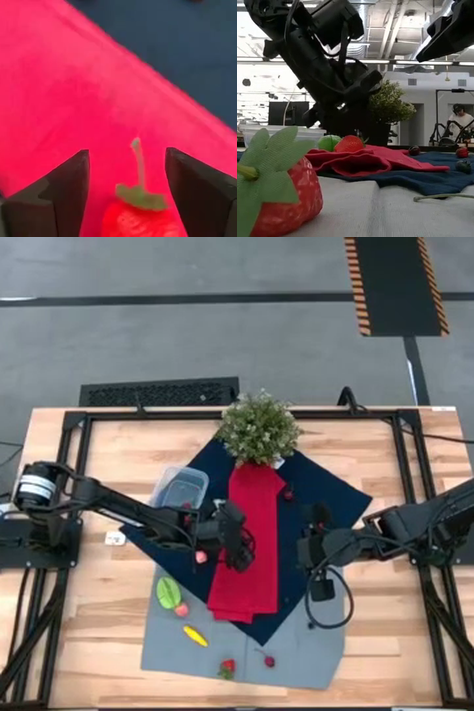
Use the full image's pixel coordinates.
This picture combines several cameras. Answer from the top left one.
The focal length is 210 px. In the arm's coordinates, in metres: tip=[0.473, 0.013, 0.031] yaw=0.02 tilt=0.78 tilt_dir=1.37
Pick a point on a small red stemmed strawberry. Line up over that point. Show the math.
Small red stemmed strawberry: pixel (141, 214)
Spot straight below the gripper: (116, 166)
Error right in the picture ~ 0.013 m
Error up in the picture ~ -0.026 m
Picture right, in the arm's axes = (cos(yaw), sin(yaw)) = (cos(0.02), sin(0.02)) = (1.000, 0.020)
Picture up, in the arm's axes = (-sin(yaw), cos(yaw)) = (-0.020, 1.000)
Move = error right * picture right + error up * picture up = 0.013 * (1.000, 0.020) + (-0.026) * (-0.020, 1.000) = (0.014, -0.026) m
Goal = tip + move = (0.473, 0.013) + (0.014, -0.026) = (0.487, -0.013) m
Length of the move = sqrt(0.014**2 + (-0.026)**2) = 0.030 m
Lined up before the move (within 0.02 m)? 0.030 >= 0.02, so no
